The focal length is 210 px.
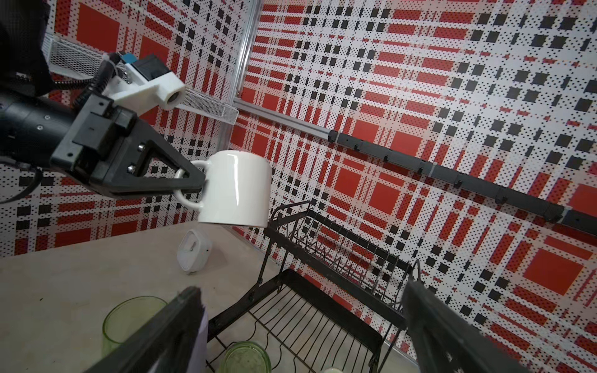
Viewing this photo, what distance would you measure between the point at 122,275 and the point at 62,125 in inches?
17.86

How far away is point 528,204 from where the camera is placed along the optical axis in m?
0.424

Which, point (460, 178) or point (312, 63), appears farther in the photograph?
point (312, 63)

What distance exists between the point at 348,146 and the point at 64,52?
2.162 feet

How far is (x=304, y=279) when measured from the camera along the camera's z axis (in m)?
0.584

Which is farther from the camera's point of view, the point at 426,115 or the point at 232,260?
the point at 232,260

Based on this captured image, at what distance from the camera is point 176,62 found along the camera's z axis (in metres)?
0.627

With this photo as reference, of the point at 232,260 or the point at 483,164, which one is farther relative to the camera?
the point at 232,260

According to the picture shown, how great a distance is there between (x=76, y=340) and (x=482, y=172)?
0.851 metres

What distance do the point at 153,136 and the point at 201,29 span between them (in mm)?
631

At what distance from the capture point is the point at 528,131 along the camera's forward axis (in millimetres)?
446

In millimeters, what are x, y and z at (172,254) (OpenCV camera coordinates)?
(-374, 195, 599)

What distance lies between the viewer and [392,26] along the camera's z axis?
0.565m

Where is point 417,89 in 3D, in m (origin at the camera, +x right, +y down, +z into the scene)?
(0.297, -0.226, 0.542)

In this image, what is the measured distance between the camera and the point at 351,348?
1.629ft

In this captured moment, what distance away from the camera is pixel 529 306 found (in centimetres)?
46.1

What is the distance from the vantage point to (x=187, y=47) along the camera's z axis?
2.090 ft

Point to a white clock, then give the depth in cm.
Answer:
(193,255), 54.8 cm
